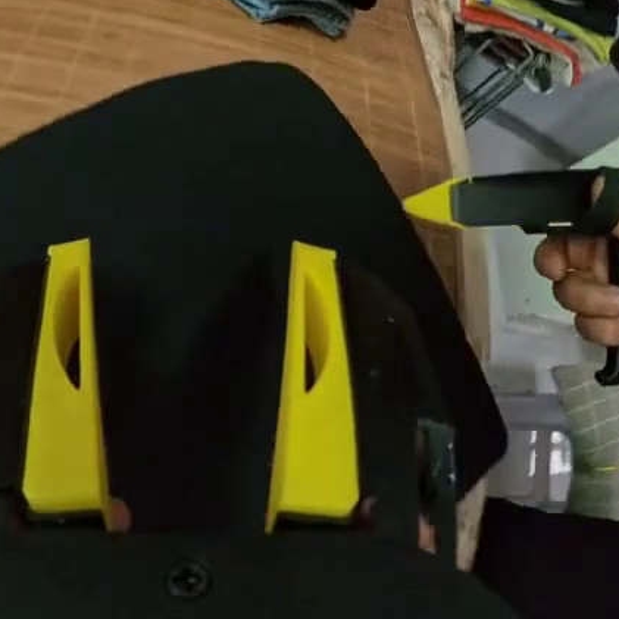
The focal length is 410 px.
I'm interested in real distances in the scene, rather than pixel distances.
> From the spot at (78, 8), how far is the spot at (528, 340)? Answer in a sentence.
The direct distance between the spot at (78, 8) and the spot at (528, 340) works out to 1518 mm.
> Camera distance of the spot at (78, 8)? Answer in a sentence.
Looking through the camera, the spot at (78, 8) is about 313 mm away.
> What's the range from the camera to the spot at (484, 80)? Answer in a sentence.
From the viewpoint of this photo, the spot at (484, 80) is 959 mm away.
